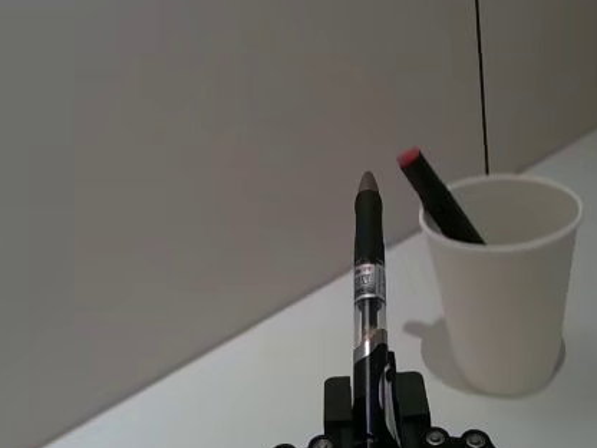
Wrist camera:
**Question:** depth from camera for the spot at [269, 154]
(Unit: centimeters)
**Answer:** 41.3

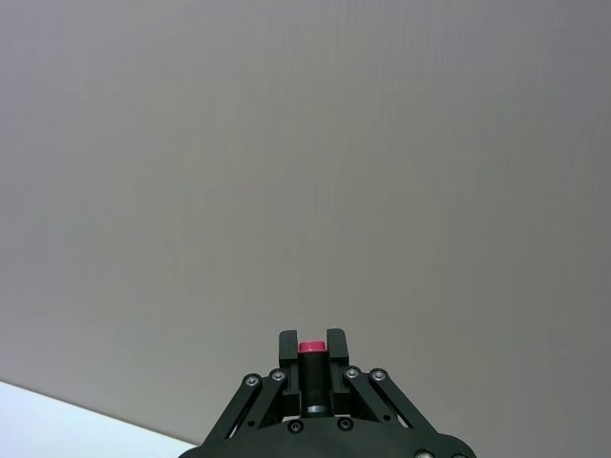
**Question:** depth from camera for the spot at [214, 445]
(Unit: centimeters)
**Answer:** 10.1

